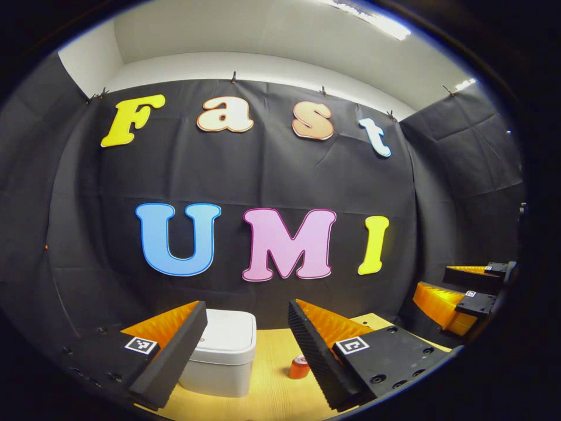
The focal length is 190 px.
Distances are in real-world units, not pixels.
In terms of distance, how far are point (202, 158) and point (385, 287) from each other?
1.12m

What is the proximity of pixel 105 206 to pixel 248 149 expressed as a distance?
662 millimetres

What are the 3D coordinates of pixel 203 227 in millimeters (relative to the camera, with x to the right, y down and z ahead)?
(-272, 70, 622)

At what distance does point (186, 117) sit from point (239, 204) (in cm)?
48.9

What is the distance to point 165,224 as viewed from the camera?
0.59m

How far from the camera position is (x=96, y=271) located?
1.555 ft

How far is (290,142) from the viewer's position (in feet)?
2.34

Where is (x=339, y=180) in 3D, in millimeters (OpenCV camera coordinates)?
(250, -143, 752)

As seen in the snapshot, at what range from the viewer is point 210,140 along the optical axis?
641mm

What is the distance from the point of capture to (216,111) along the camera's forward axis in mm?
651

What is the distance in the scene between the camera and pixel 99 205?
0.51 meters

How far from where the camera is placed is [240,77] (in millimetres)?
697

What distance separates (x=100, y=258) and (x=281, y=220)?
811 millimetres

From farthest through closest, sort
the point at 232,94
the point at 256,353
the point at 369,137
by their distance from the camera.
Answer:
1. the point at 369,137
2. the point at 232,94
3. the point at 256,353

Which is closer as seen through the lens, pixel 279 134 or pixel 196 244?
pixel 196 244

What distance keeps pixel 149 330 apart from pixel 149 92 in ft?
3.50

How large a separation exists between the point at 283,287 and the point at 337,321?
0.66m

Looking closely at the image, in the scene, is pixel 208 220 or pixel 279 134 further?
pixel 279 134

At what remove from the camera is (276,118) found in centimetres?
70.8

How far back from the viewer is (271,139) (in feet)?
2.28

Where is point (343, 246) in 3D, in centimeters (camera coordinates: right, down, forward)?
(26.9, 16.7, 74.7)

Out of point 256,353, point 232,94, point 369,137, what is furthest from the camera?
point 369,137

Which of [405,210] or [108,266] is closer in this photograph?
[108,266]
